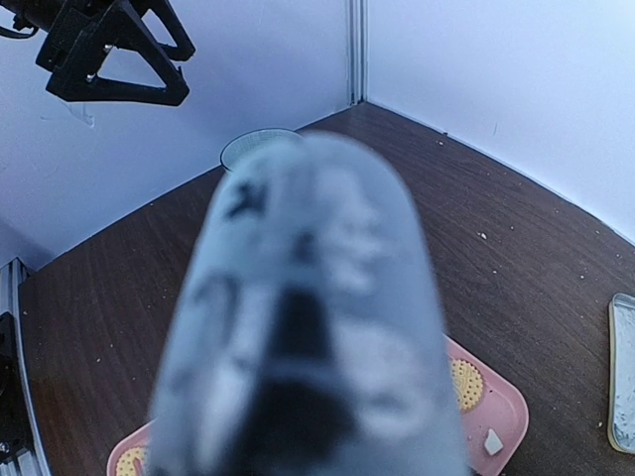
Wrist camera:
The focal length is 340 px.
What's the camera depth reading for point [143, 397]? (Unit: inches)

10

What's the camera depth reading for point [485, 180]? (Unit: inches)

18

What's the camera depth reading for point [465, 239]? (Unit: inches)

15

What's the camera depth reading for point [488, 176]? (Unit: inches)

18

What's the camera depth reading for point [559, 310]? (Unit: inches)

11

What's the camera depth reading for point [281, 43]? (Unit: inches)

20

